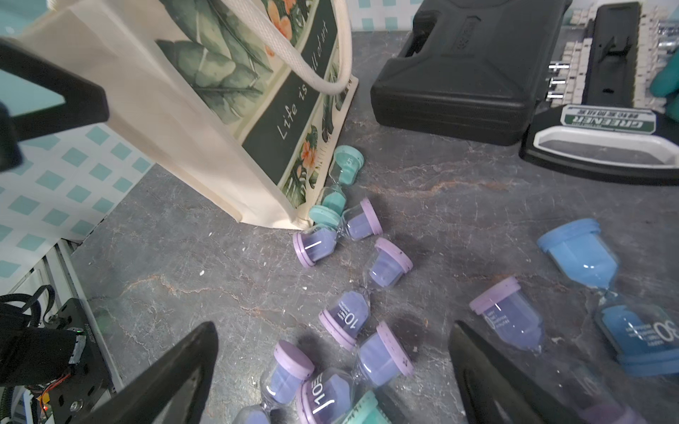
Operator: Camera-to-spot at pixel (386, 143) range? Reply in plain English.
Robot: The camera is separated from the spot at pixel (386, 143) by 357 mm.
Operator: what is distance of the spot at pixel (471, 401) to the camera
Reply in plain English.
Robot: The z-distance from the camera to the spot at pixel (471, 401) is 82 mm.
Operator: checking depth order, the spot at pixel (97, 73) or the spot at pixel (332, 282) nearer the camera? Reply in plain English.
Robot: In this photo, of the spot at pixel (97, 73) and the spot at pixel (332, 282), the one closer to the camera is the spot at pixel (97, 73).
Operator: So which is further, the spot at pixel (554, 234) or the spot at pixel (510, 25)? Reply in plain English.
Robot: Checking the spot at pixel (554, 234) against the spot at pixel (510, 25), the farther from the camera turns out to be the spot at pixel (510, 25).
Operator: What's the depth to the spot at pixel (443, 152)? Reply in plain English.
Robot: The camera is separated from the spot at pixel (443, 152) by 316 mm.
